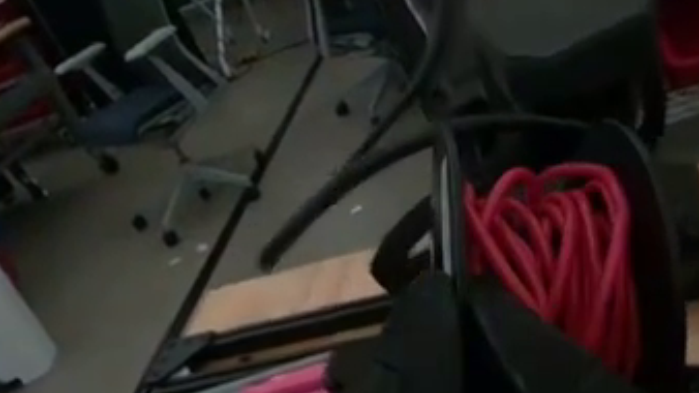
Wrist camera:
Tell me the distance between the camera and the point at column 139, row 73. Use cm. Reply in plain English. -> From where the picture was taken, the point at column 139, row 73 is about 305 cm away.
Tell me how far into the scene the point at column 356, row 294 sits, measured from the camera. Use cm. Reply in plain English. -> Looking through the camera, the point at column 356, row 294 is about 67 cm away.
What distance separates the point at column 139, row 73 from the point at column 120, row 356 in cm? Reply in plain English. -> The point at column 120, row 356 lies at a distance from the point at column 139, row 73 of about 129 cm.
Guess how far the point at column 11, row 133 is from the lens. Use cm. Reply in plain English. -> As far as I can tell, the point at column 11, row 133 is 419 cm from the camera.
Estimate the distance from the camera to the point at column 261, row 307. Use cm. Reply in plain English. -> As far as I can tell, the point at column 261, row 307 is 73 cm from the camera.
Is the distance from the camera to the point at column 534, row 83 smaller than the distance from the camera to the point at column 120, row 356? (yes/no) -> yes
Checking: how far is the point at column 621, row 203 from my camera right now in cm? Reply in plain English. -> The point at column 621, row 203 is at a depth of 13 cm.
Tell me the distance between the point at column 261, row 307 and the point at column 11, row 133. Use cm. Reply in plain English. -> The distance from the point at column 261, row 307 to the point at column 11, row 133 is 399 cm.
